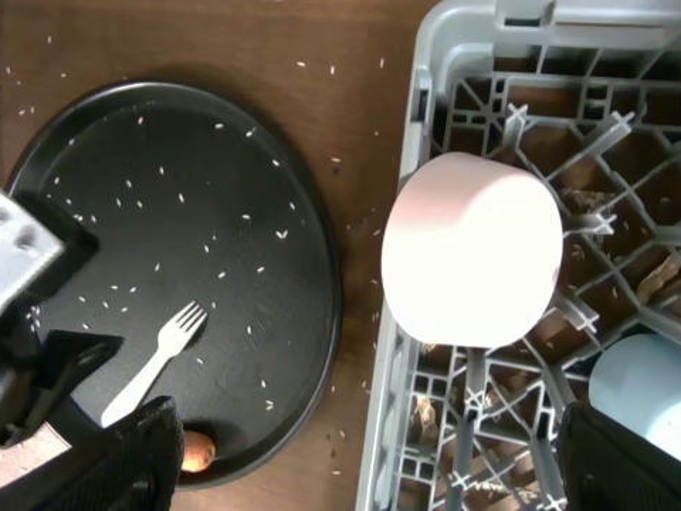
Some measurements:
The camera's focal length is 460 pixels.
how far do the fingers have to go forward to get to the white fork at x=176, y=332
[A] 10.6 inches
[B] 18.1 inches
[A] 10.6 inches
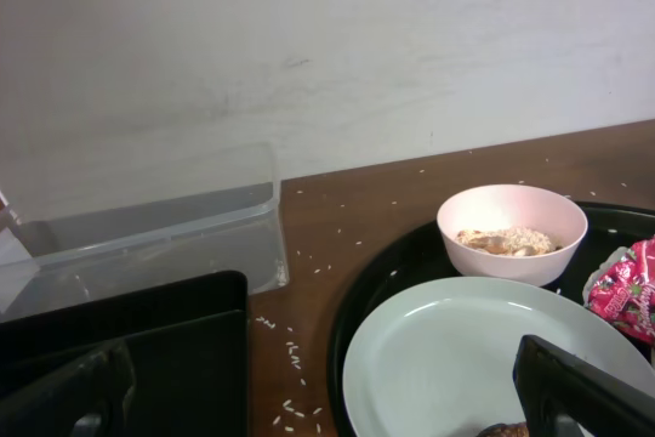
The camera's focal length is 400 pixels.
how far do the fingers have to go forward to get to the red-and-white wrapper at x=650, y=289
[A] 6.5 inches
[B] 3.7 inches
[A] 6.5 inches
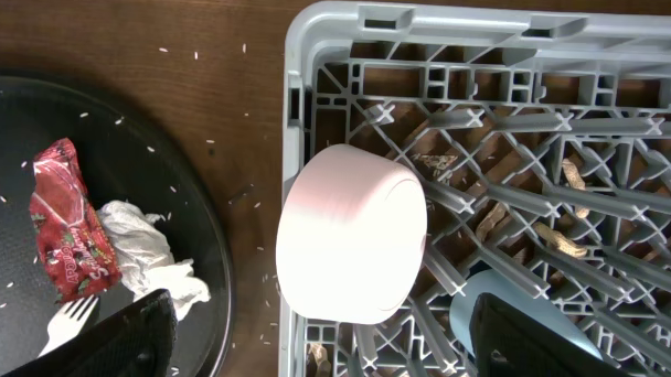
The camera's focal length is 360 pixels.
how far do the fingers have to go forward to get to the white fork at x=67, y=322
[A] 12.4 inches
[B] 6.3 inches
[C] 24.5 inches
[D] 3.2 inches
[B] 6.3 inches
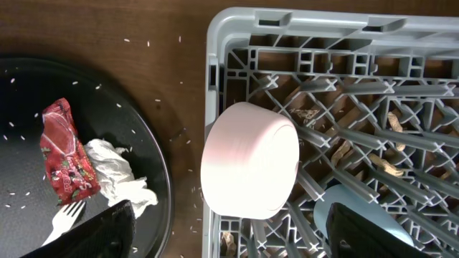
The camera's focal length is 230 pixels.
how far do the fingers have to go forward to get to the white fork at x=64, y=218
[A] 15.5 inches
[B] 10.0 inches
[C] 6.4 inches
[C] 6.4 inches
